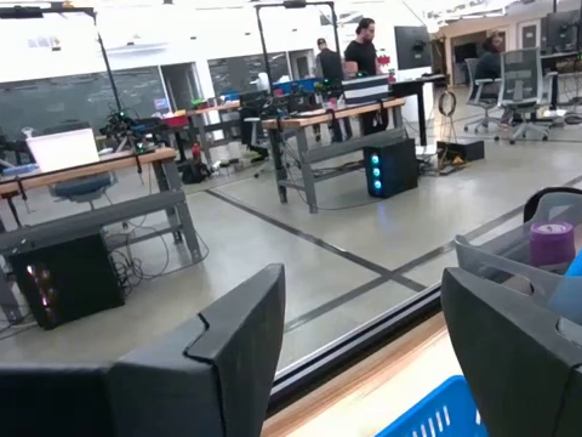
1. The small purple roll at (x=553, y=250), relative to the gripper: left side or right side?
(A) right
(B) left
A
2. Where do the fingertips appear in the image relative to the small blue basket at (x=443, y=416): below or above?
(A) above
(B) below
A
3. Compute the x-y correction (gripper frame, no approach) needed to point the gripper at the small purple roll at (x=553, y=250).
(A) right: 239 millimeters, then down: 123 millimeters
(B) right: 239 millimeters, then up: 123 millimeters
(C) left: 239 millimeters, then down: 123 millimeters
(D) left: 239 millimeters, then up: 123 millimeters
A
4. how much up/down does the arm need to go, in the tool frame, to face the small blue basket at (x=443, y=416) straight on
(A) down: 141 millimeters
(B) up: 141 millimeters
A
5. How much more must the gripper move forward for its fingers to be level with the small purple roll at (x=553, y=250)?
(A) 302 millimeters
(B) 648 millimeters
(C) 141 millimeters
A
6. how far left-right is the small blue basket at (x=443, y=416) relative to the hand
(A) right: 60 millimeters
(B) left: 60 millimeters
A
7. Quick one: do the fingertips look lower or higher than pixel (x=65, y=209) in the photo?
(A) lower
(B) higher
A
